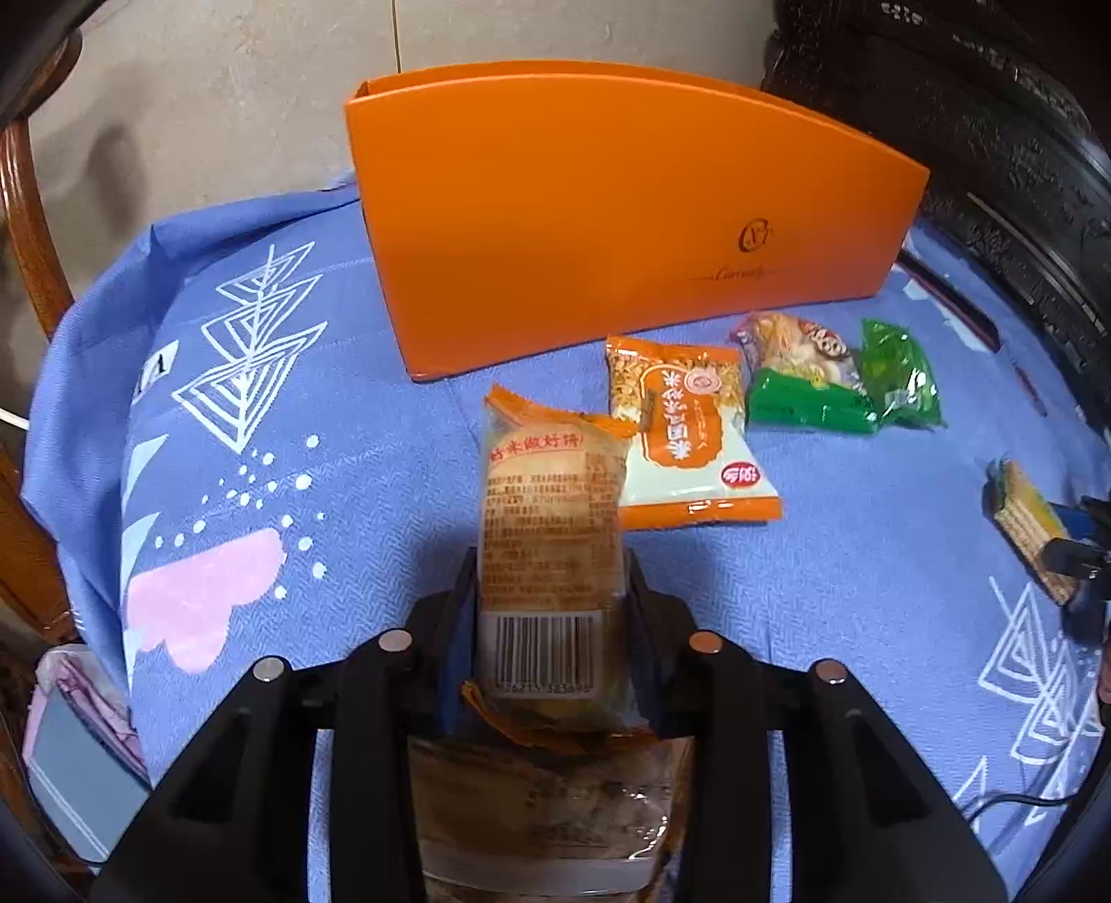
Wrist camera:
Q: How wide is the barcoded cake packet @ (553, 666) from the gripper's point of view? Tell me briefly.
A: Looks like 0.037 m.
Q: Which object, the barcoded cake packet @ (553, 666) or the orange box, has more distance to the camera? Answer in a sentence.
A: The orange box is further away.
